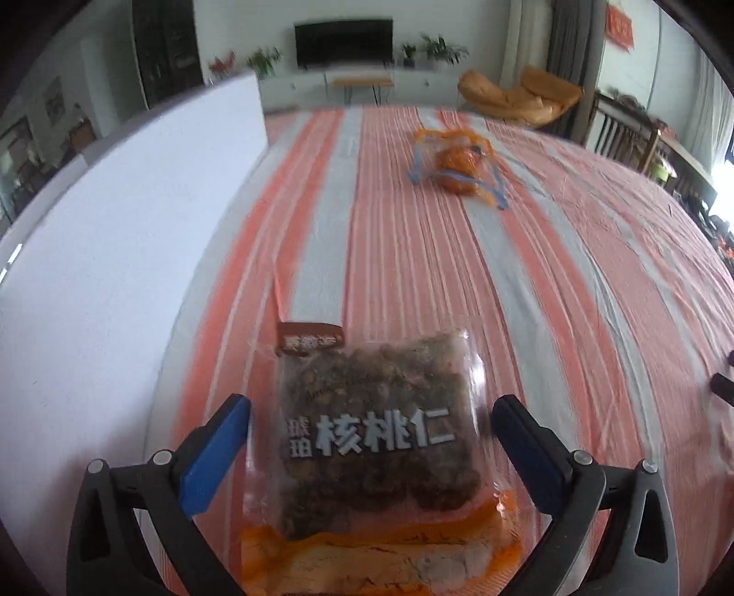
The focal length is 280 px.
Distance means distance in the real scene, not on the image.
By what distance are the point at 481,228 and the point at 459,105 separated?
8.615 feet

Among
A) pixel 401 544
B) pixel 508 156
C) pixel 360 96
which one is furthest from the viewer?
pixel 360 96

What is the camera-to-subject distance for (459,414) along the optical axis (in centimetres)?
9.1

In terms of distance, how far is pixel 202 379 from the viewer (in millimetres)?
116

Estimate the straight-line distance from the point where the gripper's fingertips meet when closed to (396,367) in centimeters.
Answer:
3.4

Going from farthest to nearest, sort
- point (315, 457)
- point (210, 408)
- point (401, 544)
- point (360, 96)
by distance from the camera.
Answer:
1. point (360, 96)
2. point (210, 408)
3. point (315, 457)
4. point (401, 544)

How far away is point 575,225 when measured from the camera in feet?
0.636

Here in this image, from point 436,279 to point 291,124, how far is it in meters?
0.349

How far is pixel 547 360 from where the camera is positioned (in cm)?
12.2

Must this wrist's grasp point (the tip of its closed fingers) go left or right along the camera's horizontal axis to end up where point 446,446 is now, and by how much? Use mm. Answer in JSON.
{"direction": "right", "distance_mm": 25}

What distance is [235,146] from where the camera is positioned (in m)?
0.193

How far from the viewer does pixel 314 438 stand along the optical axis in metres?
0.087

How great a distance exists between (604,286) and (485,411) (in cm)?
14.3

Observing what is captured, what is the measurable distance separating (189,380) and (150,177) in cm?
10.7

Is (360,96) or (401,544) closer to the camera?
(401,544)

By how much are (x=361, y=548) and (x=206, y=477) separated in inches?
1.99

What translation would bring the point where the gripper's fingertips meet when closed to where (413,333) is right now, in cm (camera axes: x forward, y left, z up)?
(0.2, -2.0, 2.6)

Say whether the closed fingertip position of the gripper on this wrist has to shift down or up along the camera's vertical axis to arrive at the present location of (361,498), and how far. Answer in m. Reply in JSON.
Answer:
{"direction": "down", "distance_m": 0.023}

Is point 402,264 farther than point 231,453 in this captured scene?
Yes

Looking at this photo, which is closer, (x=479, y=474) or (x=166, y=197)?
(x=479, y=474)

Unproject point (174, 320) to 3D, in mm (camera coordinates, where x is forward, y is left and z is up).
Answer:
(135, 113, -3)

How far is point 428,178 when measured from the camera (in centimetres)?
22.1

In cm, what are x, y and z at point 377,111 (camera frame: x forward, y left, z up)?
(35.8, -1.1, 31.8)

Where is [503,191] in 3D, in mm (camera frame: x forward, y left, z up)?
(216, -119, 111)

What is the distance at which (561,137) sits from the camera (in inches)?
64.95

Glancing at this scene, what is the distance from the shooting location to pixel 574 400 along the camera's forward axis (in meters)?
0.108

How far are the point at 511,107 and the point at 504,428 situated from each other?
183.1 centimetres
